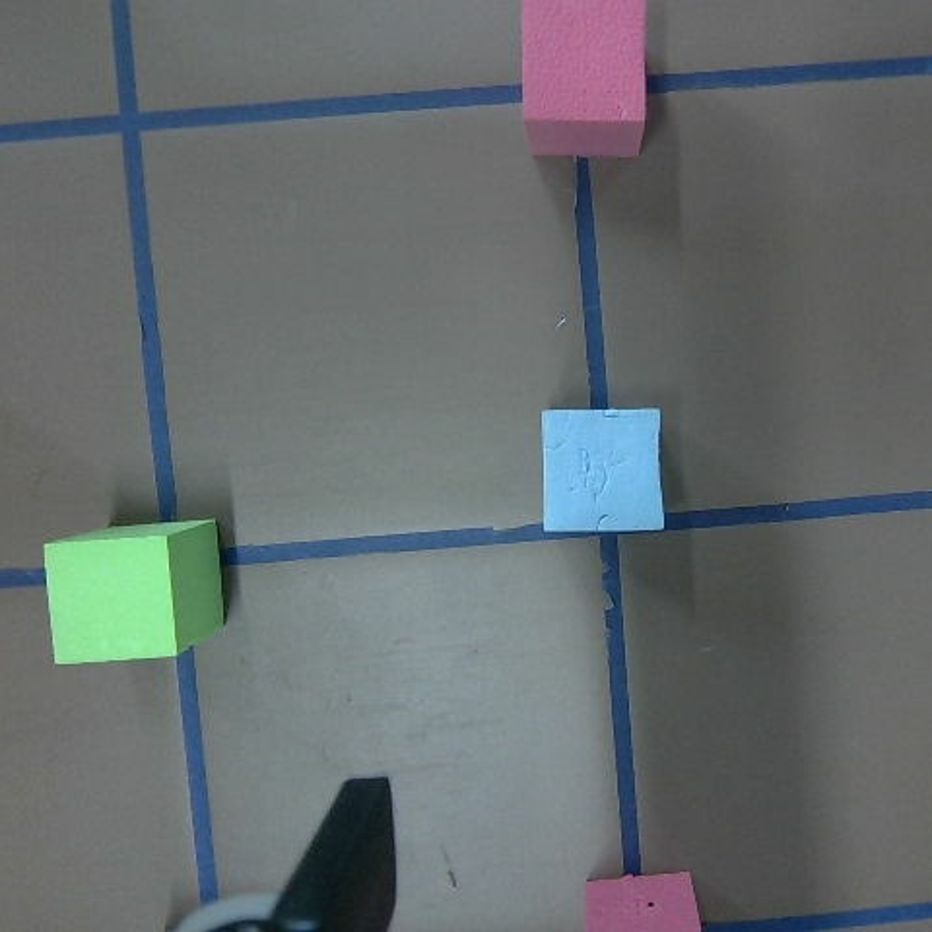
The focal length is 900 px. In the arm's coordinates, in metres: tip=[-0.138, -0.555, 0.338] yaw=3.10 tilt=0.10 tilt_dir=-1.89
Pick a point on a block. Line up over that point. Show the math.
Block: pixel (134, 591)
Spot straight below the gripper: (602, 564)
Error right in the image ≈ -0.228 m
Error up in the image ≈ 0.000 m
Image right, in the arm's axes = (cos(yaw), sin(yaw)) = (cos(3.10), sin(3.10)) = (-0.999, 0.042)
Image up, in the arm's axes = (-sin(yaw), cos(yaw)) = (-0.042, -0.999)
Move = error right × image right + error up × image up = -0.228 × (-0.999, 0.042) + 0.000 × (-0.042, -0.999) = (0.228, -0.010) m
New position = tip + move = (-0.138, -0.555) + (0.228, -0.010) = (0.090, -0.565) m
Length of the move = √(0.228² + (-0.010)²) = 0.228 m
Already lined up (within 0.02 m)? 0.228 ≥ 0.02, so no
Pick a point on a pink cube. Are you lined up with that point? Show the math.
Pink cube: pixel (632, 903)
Spot straight below the gripper: (602, 564)
Error right in the image ≈ 0.012 m
Error up in the image ≈ -0.184 m
Image right, in the arm's axes = (cos(yaw), sin(yaw)) = (cos(3.10), sin(3.10)) = (-0.999, 0.042)
Image up, in the arm's axes = (-sin(yaw), cos(yaw)) = (-0.042, -0.999)
Move = error right × image right + error up × image up = 0.012 × (-0.999, 0.042) + (-0.184) × (-0.042, -0.999) = (-0.004, 0.184) m
New position = tip + move = (-0.138, -0.555) + (-0.004, 0.184) = (-0.142, -0.371) m
Length of the move = √((-0.004)² + 0.184²) = 0.184 m
Lined up (within 0.02 m)? 0.184 ≥ 0.02, so no
